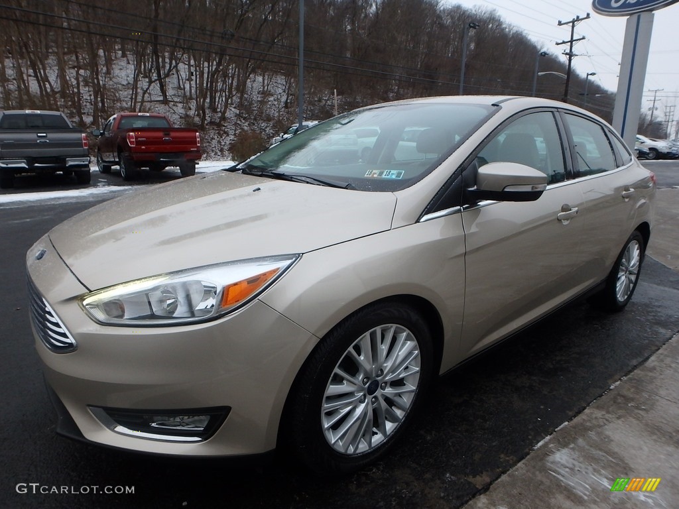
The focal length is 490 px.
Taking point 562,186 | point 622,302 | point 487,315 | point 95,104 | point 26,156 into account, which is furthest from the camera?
point 95,104

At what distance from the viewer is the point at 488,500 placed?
1.91 m

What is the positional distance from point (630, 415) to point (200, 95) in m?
29.4

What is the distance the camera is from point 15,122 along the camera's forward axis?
11.1 m

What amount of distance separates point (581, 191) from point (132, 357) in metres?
2.76

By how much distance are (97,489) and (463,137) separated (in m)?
2.26

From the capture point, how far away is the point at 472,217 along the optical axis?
2297 mm

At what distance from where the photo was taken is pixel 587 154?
3.37 metres

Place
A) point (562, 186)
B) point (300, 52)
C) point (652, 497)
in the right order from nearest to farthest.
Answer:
point (652, 497) < point (562, 186) < point (300, 52)

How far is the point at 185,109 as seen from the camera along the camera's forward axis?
30.2 meters

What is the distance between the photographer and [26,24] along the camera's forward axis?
20516mm

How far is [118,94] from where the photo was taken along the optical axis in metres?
27.4

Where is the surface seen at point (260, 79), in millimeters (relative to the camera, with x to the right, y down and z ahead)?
(-5545, -12330, 34438)

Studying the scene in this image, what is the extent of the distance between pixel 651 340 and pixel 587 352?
0.60 meters

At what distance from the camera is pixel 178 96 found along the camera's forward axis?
101 feet

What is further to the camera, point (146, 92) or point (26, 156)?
point (146, 92)

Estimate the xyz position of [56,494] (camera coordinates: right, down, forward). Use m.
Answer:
(-1.10, 0.93, 1.90)

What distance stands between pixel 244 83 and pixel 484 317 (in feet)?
104

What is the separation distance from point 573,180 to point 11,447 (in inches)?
131

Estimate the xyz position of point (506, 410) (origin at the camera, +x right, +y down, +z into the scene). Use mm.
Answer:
(874, 816, 2549)

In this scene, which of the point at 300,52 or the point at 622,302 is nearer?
the point at 622,302

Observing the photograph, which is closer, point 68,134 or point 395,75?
point 68,134

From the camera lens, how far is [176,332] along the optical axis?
5.14 ft
